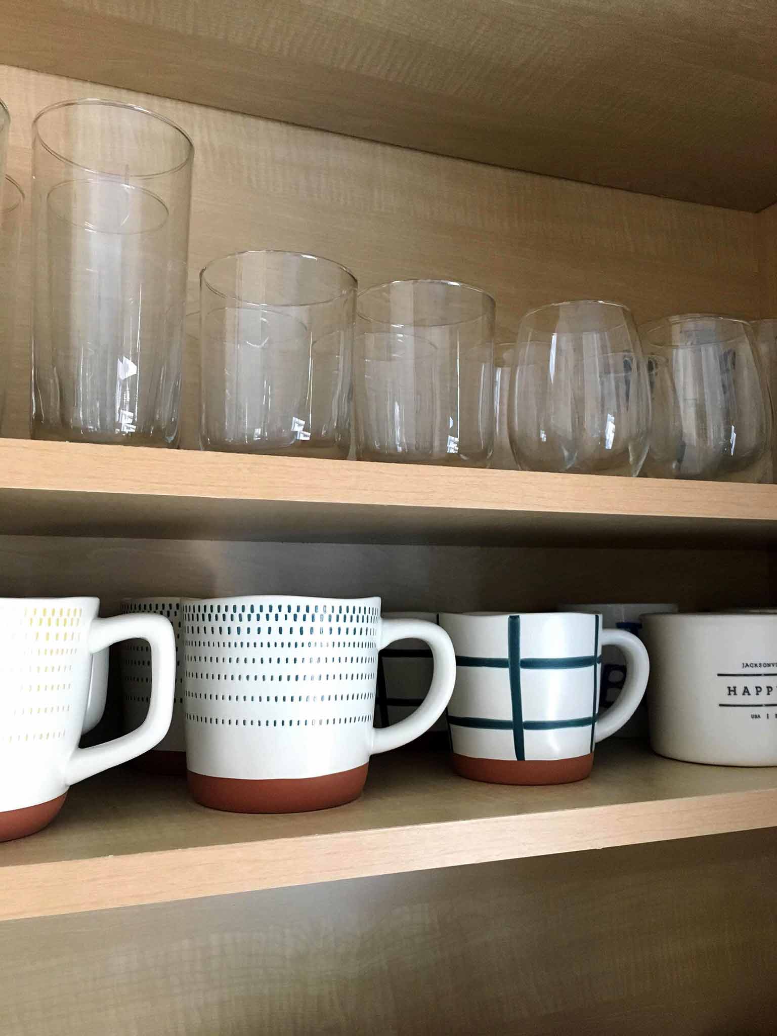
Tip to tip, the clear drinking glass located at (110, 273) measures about 161mm.
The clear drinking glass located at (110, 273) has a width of 71mm.
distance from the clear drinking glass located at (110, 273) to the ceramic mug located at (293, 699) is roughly 219mm
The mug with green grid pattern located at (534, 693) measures 96mm across.
